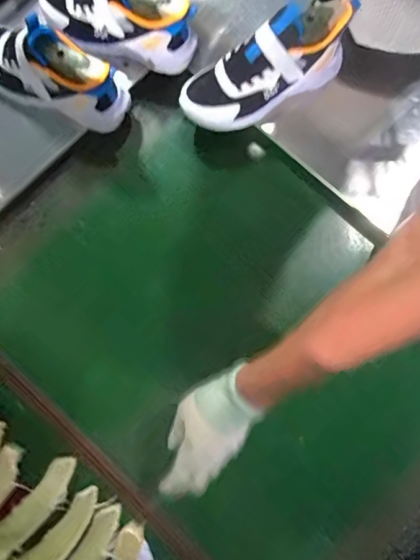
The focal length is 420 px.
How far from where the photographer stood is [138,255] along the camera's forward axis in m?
0.713

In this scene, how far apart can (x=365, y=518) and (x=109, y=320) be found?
1.638ft

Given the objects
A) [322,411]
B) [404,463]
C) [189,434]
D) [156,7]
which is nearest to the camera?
[189,434]

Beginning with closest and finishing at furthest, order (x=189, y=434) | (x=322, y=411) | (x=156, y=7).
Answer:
(x=189, y=434) < (x=156, y=7) < (x=322, y=411)

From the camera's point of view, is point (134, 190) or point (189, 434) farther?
point (134, 190)

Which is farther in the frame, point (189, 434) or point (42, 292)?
point (42, 292)

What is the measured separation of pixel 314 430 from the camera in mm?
726

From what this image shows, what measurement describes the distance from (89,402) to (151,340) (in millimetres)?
136

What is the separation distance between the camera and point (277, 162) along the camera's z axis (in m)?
0.699

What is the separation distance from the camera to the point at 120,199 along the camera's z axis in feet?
2.198

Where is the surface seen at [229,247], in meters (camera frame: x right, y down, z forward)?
(0.034, -0.057, 0.725)

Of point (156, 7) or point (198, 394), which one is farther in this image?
point (156, 7)

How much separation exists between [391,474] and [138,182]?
0.602 meters

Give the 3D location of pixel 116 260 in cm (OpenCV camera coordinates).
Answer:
(-15.7, -3.3, 70.3)

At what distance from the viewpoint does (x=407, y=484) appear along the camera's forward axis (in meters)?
0.630

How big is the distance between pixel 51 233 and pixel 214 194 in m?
0.271

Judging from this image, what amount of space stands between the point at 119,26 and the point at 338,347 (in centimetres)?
55.8

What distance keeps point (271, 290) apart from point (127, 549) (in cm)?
40.4

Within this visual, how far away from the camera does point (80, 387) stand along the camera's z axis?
0.685 m

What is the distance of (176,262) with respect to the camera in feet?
2.390

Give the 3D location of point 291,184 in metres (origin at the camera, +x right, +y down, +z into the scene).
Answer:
(0.140, -0.165, 0.704)

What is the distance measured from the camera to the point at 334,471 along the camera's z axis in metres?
0.688

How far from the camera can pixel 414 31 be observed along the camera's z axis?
51.8 centimetres
